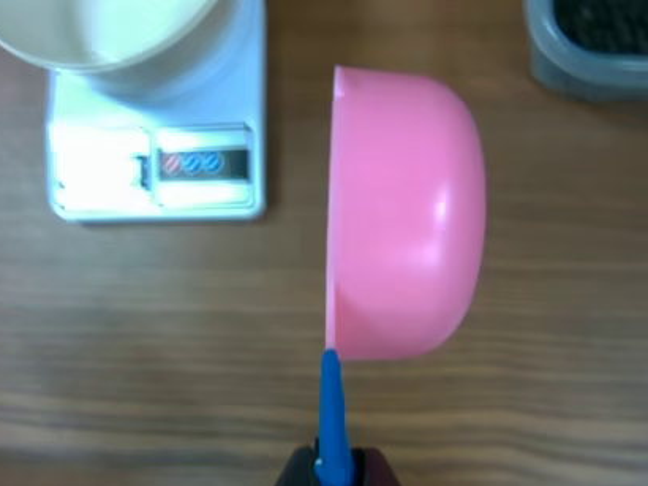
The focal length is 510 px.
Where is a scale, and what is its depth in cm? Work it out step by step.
Position in the image: (157, 152)
Edges: (48, 111), (264, 111)
Apparent size = 264 - 48 = 216 px
Real size ≈ 15.6 cm
Distance = focal length * real size / apparent size = 510 * 15.6 / 216 = 36.8 cm
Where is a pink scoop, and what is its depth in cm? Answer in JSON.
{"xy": [405, 224], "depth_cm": 10.0}
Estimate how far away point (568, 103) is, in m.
0.361
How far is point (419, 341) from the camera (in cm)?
11.2
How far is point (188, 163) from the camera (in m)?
0.355
